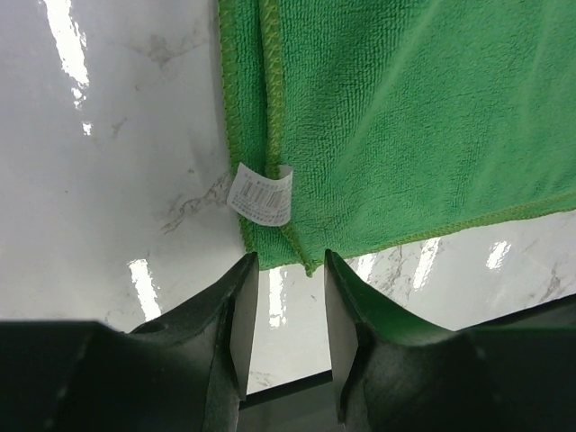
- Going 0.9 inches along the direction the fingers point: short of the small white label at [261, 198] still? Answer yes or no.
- No.
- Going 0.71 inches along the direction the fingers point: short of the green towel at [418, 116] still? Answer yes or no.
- Yes.
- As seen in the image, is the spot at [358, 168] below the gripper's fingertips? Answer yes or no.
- No.
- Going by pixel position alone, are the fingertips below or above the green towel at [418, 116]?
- Below.
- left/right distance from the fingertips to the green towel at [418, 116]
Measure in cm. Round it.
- 5 centimeters to the right.
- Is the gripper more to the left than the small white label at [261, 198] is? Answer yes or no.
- No.
